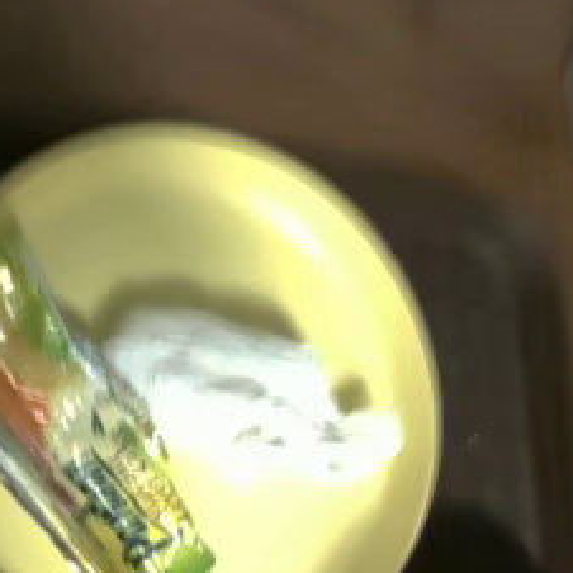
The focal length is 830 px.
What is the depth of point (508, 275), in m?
0.356
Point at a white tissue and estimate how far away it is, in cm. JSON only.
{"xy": [231, 381], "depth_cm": 26.4}
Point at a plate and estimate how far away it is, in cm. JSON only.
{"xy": [171, 216], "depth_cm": 29.3}
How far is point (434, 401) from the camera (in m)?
0.298
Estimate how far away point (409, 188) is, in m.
0.347
